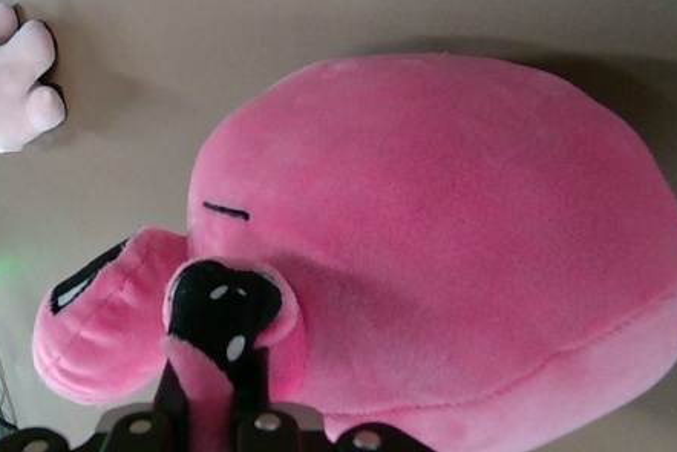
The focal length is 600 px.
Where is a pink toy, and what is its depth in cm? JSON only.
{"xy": [470, 245], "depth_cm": 16.5}
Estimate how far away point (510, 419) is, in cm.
16.4
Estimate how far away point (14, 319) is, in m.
0.845
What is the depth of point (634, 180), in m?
0.170
